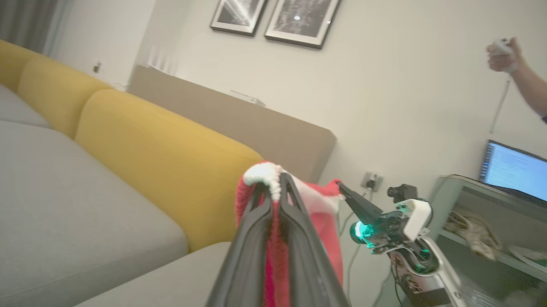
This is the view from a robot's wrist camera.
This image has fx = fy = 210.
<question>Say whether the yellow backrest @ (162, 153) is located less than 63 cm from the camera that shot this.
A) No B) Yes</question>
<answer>A)</answer>
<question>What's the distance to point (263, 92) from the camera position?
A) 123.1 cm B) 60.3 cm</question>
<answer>A)</answer>
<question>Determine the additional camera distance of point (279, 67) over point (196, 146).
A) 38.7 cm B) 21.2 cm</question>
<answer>A)</answer>
